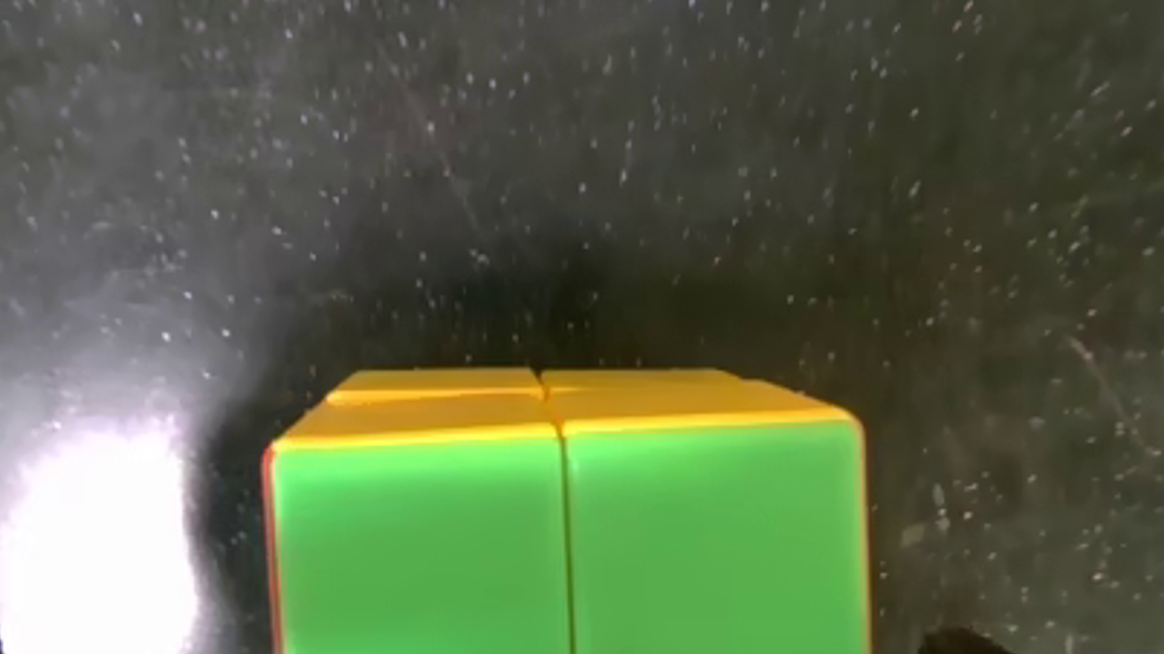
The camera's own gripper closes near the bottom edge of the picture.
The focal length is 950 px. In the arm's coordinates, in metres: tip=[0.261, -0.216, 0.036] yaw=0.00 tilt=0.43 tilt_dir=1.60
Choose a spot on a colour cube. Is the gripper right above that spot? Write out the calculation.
Colour cube: at (566, 542)
Where the gripper would land: (458, 635)
Gap right in the image ≈ 0.009 m
Gap up in the image ≈ 0.016 m
Image right, in the arm's axes = (cos(yaw), sin(yaw)) = (cos(0.00), sin(0.00)) = (1.000, 0.000)
Image up, in the arm's axes = (-sin(yaw), cos(yaw)) = (0.000, 1.000)
Move = gap right × image right + gap up × image up = 0.009 × (1.000, 0.000) + 0.016 × (0.000, 1.000) = (0.009, 0.016) m
Target = tip + move = (0.261, -0.216) + (0.009, 0.016) = (0.270, -0.200) m
Distance to move = √(0.009² + 0.016²) = 0.018 m
Lined up (within 0.02 m)? 0.018 < 0.02, so yes
